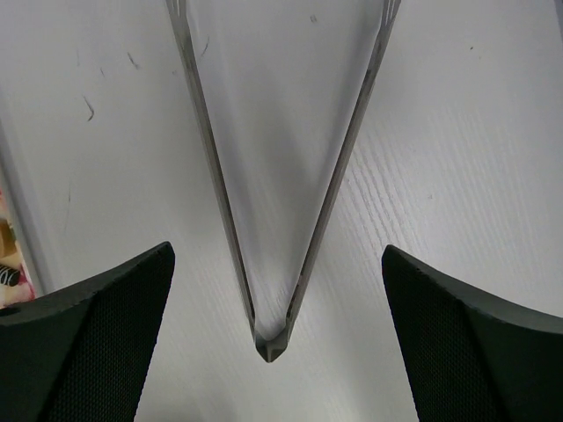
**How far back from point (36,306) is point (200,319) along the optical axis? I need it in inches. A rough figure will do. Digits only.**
6

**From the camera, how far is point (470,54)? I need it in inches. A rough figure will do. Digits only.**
8

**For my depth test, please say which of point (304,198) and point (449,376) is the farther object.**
point (304,198)

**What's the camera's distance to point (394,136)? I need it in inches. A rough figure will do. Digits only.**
9

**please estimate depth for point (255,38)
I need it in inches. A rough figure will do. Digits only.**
8

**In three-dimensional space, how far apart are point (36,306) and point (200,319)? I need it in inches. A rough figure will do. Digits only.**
7

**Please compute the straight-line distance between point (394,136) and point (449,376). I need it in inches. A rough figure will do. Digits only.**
6

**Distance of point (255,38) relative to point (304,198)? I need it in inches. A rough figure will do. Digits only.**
4

